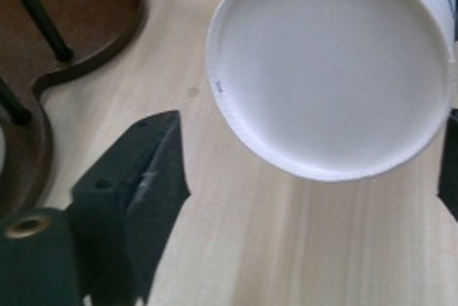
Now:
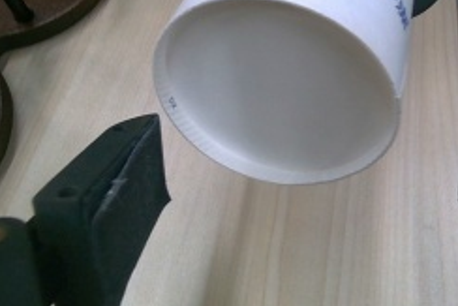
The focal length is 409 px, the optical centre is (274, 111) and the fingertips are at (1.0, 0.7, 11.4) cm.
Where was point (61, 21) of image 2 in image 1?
[96, 59]
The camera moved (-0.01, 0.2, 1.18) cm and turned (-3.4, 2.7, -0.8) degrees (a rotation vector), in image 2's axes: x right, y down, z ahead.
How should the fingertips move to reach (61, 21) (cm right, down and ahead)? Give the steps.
In image 1: (96, 59)
Lens distortion: small, but the point shifts too little to triangulate reliably
Estimated depth ≈ 19.0 cm
Right of the camera = (x - centre x) × depth / focal length = (61 - 274) × 19.0 / 409 = -9.9 cm
Down from the camera = (y - centre y) × depth / focal length = (21 - 111) × 19.0 / 409 = -4.2 cm
Offset = (right, down, depth) - fingertips = (-9.9, -4.2, 19.0) - (1.0, 0.7, 11.4) = (-10.9, -4.9, 7.6) cm
Between the fingers? no
